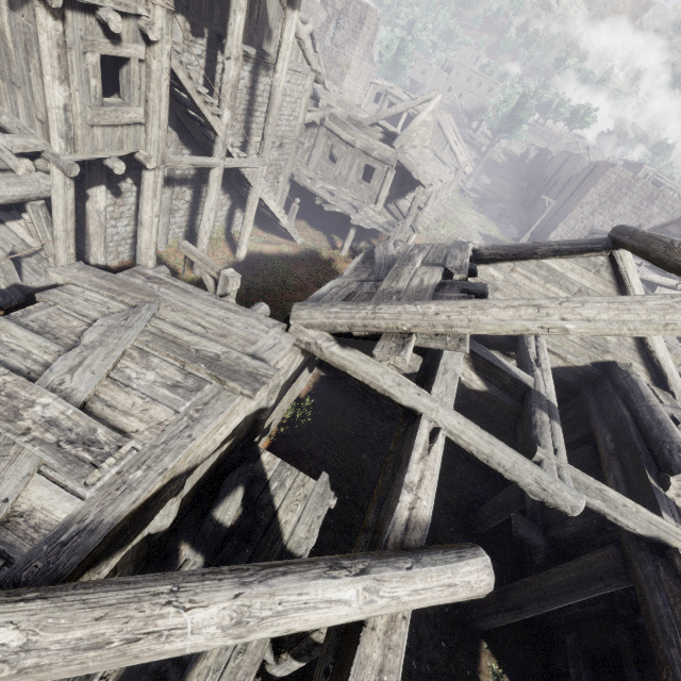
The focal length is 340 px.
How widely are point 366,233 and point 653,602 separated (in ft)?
63.2

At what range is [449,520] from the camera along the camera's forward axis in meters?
10.1

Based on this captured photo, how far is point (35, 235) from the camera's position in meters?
8.58

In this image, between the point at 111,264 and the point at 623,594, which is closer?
the point at 623,594

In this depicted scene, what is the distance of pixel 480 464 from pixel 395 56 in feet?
227

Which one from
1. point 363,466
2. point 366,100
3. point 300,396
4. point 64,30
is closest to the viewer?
point 64,30

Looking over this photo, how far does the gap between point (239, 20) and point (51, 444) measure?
11.0m

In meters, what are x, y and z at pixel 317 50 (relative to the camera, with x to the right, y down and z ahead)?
(-1.52, -19.29, 22.66)

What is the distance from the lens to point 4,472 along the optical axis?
2.59 m

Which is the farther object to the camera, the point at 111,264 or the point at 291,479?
the point at 111,264

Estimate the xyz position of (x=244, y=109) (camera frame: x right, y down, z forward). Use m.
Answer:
(-3.83, -9.21, 13.55)

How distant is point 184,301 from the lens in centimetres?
496

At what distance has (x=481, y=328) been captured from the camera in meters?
4.12

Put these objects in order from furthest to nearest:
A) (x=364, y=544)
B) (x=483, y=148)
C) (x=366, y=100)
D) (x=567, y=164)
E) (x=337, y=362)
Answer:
(x=483, y=148) → (x=567, y=164) → (x=366, y=100) → (x=337, y=362) → (x=364, y=544)

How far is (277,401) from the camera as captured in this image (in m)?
7.54

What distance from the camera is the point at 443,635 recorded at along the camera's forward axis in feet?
26.0

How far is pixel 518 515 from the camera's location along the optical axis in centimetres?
735

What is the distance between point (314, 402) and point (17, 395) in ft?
28.8

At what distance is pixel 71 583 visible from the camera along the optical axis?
2.09 meters

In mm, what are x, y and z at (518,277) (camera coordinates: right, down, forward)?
(4277, -1519, 8172)

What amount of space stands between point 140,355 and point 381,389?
10.4ft

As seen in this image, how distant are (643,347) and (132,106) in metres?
13.3

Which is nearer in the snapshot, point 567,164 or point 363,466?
point 363,466
